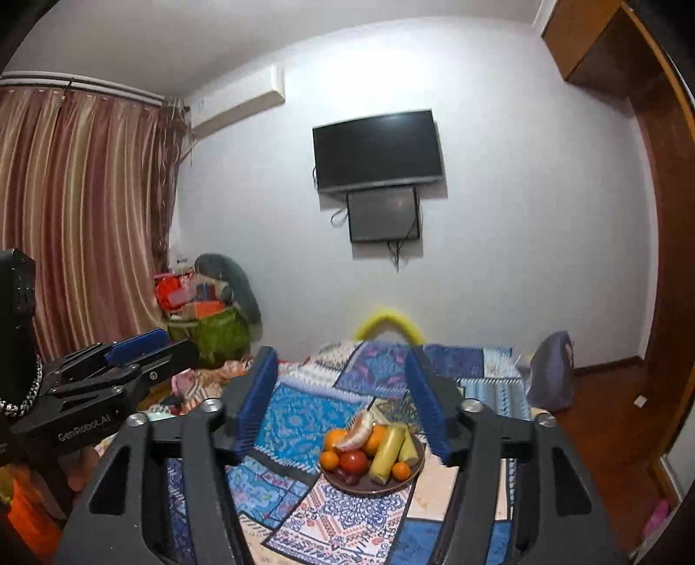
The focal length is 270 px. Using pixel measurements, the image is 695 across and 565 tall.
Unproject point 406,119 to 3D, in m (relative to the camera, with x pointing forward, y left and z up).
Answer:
(1.266, -0.379, 0.952)

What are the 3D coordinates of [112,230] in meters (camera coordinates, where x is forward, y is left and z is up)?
(1.287, 1.521, 0.391)

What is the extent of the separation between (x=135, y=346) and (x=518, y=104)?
6.310ft

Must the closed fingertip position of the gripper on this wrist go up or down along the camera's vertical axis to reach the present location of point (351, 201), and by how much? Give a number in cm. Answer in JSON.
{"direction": "up", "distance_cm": 52.1}

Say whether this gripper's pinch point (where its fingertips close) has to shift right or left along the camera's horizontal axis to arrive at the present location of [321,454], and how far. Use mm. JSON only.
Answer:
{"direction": "left", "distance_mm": 33}

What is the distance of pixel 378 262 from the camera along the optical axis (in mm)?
1546

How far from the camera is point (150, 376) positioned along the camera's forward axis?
0.116 metres

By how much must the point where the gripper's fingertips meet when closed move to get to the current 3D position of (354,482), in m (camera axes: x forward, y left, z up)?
(0.238, -0.025, -0.291)

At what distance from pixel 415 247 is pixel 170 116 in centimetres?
225.7

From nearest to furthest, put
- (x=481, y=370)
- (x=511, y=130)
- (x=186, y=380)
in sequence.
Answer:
1. (x=481, y=370)
2. (x=186, y=380)
3. (x=511, y=130)

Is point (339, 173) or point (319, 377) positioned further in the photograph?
point (339, 173)

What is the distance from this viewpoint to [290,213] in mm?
1662

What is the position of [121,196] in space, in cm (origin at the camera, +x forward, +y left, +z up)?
(133.7, 152.3, 64.3)

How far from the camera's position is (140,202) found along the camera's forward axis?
1.528 metres

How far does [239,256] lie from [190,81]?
1.634 m

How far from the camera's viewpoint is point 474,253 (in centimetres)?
135.8

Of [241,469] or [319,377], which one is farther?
[319,377]

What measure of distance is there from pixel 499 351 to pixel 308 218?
1.315 meters

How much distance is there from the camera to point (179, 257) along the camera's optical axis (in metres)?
1.925

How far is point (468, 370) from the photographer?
662 mm

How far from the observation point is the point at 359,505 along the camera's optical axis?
326 mm

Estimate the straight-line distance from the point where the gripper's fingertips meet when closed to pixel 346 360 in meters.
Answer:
0.698

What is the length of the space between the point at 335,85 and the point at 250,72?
76.3 centimetres

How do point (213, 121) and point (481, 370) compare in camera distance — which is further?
point (213, 121)

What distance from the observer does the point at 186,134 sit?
1826mm

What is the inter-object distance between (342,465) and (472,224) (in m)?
1.360

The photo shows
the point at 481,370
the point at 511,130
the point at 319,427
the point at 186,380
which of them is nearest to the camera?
the point at 319,427
